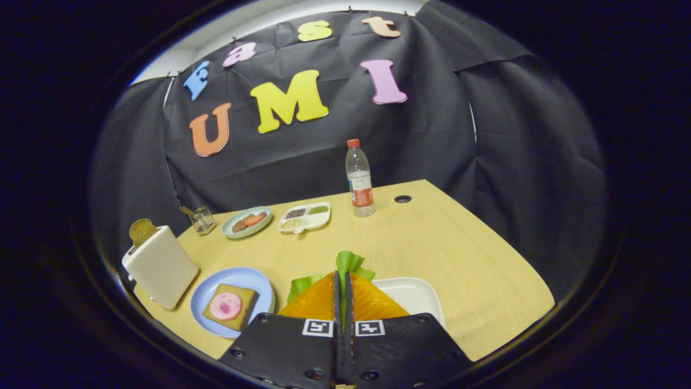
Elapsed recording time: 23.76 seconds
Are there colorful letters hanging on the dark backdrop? Yes, colorful letters are hanging on the dark backdrop.
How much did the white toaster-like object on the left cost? The photo can't show what it cost, so I can't tell.
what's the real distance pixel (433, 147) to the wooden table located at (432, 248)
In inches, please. Approximately 25.5 inches.
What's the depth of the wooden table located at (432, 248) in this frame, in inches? Approximately 12.1 inches.
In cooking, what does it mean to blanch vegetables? It means briefly boiling them and then cooling them quickly, usually in ice water.
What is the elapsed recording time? The elapsed recording time is 23.76 seconds.
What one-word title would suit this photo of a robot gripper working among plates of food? Mealtime
